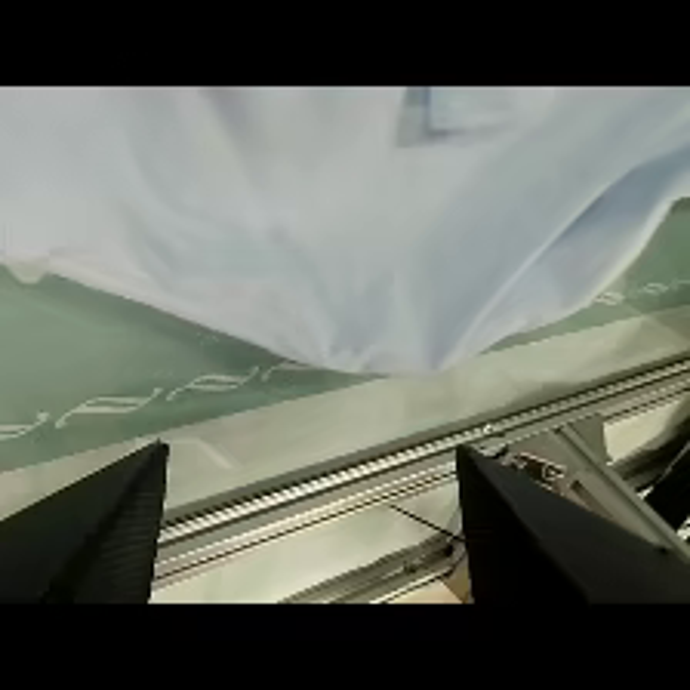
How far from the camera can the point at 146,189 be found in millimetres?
189

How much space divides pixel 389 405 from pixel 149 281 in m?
0.15

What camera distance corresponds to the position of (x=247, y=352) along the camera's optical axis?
0.836ft

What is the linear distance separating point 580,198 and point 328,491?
174mm

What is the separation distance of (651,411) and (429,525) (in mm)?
188

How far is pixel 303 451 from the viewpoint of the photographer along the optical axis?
0.32 m

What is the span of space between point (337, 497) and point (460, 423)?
0.08 metres

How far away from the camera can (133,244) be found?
199 millimetres

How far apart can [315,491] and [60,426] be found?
148 millimetres

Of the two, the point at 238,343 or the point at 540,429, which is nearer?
the point at 238,343

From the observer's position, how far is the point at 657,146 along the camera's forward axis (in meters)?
0.29

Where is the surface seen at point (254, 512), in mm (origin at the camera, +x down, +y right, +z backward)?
(71, -31, -337)

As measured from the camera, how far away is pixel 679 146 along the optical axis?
29.3 centimetres

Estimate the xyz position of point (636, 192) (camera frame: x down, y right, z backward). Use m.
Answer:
(-0.068, 0.130, -0.306)

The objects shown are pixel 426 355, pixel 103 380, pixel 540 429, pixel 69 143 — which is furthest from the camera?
pixel 540 429

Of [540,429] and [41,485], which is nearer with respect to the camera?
[41,485]

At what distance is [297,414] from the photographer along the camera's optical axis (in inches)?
11.74

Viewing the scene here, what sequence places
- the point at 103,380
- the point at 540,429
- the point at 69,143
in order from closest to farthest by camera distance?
the point at 69,143
the point at 103,380
the point at 540,429

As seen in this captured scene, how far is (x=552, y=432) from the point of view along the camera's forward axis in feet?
1.37

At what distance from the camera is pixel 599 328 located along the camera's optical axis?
0.39 meters

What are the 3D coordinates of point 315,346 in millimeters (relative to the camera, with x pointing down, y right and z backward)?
(-4, -2, -274)

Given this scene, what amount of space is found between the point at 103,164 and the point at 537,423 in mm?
303

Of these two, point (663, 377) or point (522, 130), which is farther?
point (663, 377)
